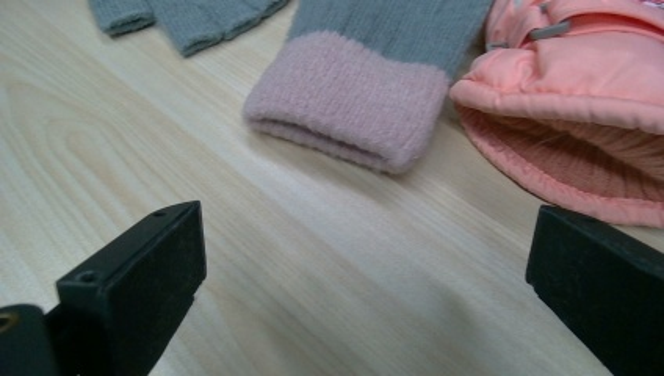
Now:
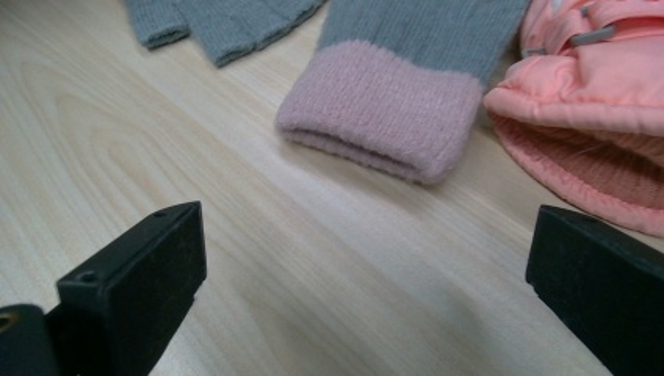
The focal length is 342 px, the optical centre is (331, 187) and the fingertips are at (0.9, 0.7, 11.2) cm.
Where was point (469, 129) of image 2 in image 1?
[434, 119]
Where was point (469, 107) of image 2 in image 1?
[435, 98]
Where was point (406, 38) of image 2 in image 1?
[375, 30]
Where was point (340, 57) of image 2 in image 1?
[309, 47]
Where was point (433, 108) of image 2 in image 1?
[400, 99]
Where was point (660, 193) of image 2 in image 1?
[611, 182]
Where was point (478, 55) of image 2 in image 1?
[445, 48]
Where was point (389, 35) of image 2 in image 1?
[359, 27]
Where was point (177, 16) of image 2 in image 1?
[142, 3]
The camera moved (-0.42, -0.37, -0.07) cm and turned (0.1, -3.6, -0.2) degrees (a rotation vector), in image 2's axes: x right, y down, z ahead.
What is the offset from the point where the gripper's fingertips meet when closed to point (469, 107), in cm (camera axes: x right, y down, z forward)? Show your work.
Same point in image 1: (435, 98)
Lens distortion: small
Corrected for the turn = (435, 98) rotated by (-0.1, 3.6, 0.2) degrees = (459, 97)
Shift in x = 459 − 469 = -10 px
Pixels from centre = 459 − 331 = 128 px
Depth = (focal length × move right − pixels from centre × move ahead) / shift = (342 × (-0.42) − 128 × (-0.07)) / (-10) = (-143.64 − (-8.96)) / (-10) = -134.68 / (-10) = 13.5 cm
Right of the camera = (x − centre x) × depth / focal length = (469 − 331) × 13.5 / 342 = 5.4 cm
Down from the camera = (y − centre y) × depth / focal length = (107 − 187) × 13.5 / 342 = -3.2 cm
Offset = (right, down, depth) − fingertips = (5.4, -3.2, 13.5) − (0.9, 0.7, 11.2) = (4.5, -3.9, 2.3) cm
Between the fingers? no
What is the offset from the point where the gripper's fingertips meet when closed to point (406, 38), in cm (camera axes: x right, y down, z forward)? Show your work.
Same point in image 1: (375, 30)
Lens distortion: small
Corrected for the turn = (375, 30) rotated by (-0.1, 3.6, 0.2) degrees = (398, 29)
Shift in y = 29 − 38 = -9 px, too small to triangulate
Depth ≈ 16.5 cm
Right of the camera = (x − centre x) × depth / focal length = (406 − 331) × 16.5 / 342 = 3.6 cm
Down from the camera = (y − centre y) × depth / focal length = (38 − 187) × 16.5 / 342 = -7.2 cm
Offset = (right, down, depth) − fingertips = (3.6, -7.2, 16.5) − (0.9, 0.7, 11.2) = (2.7, -7.9, 5.3) cm
Between the fingers? no
